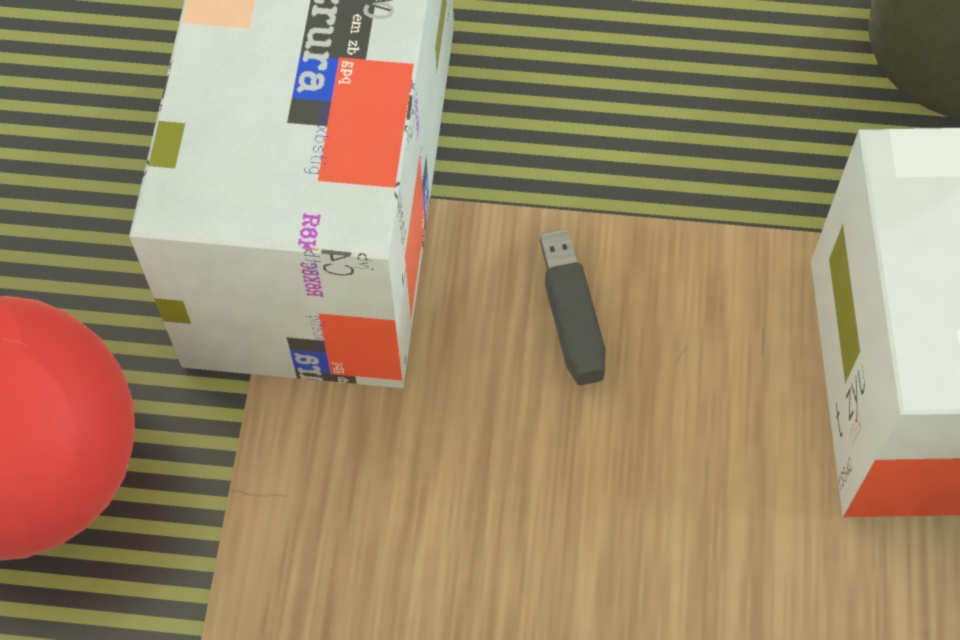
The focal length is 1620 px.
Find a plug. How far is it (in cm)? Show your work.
Position in the image: (572, 309)
Edges: (552, 312), (592, 301)
Apparent size = √((592 − 552)² + (312 − 301)²) = 41 px
Physical size ≈ 1.1 cm
Distance = focal length × physical size / apparent size = 1620 × 1.1 / 41 = 43.5 cm
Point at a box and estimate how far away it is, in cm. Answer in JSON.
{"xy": [294, 184], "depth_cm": 38.5}
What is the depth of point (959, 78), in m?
0.460
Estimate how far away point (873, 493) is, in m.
0.408
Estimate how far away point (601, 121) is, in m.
0.481
